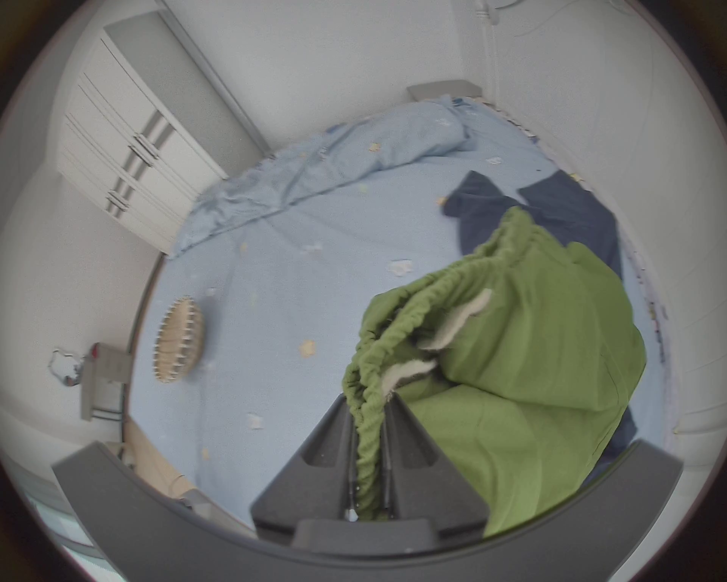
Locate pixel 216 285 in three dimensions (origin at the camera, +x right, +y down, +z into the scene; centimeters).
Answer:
(-48.4, -2.0, 56.1)

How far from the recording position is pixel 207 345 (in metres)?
0.465

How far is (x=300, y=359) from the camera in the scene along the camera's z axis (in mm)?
360

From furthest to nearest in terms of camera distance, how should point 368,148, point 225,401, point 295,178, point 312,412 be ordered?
point 295,178 > point 368,148 > point 225,401 > point 312,412

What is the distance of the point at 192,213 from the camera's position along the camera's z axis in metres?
0.883

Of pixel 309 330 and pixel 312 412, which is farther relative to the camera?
pixel 309 330

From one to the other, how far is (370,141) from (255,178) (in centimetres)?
55.7

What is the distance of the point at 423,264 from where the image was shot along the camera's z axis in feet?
1.174

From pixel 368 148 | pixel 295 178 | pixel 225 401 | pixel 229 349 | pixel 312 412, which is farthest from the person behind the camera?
pixel 295 178

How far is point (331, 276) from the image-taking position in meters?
0.416

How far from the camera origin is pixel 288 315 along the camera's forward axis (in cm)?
41.1

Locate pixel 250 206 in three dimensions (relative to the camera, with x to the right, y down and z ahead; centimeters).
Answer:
(-41.7, -31.5, 63.6)

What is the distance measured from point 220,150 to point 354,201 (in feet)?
3.877

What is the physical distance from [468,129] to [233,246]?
2.870 feet

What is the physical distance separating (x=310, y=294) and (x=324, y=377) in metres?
0.174

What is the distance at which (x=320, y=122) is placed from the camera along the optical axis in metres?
1.139

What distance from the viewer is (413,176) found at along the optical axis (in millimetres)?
468

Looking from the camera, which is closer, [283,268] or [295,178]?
[283,268]

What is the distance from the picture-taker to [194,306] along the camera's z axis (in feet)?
1.488

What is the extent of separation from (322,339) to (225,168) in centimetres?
132.0

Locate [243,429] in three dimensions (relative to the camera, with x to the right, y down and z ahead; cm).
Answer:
(-26.0, 30.1, 33.2)

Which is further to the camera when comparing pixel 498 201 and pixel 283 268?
pixel 283 268

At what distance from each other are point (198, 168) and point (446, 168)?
1.425 meters
